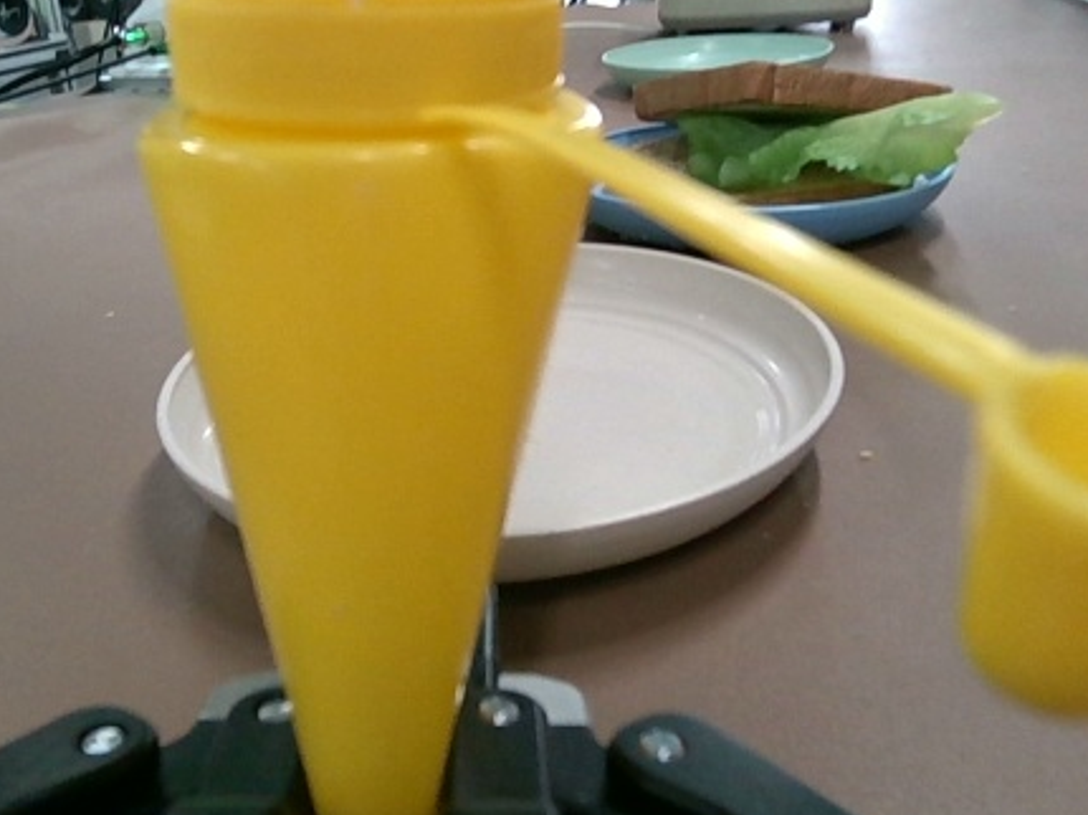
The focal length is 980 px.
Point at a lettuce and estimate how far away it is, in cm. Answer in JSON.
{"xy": [899, 143], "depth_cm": 40.3}
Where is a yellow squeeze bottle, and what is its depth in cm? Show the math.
Location: (370, 256)
Endpoints: (166, 241), (551, 317)
Apparent size = sqrt((551 - 166)**2 + (317 - 241)**2) = 392 px
Actual size ~ 4.0 cm
Depth = focal length * actual size / apparent size = 980 * 4.0 / 392 = 10.0 cm
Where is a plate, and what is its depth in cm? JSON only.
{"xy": [692, 380], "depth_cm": 30.7}
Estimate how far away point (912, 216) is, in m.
0.430
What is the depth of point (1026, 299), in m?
0.363
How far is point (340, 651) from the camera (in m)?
0.106
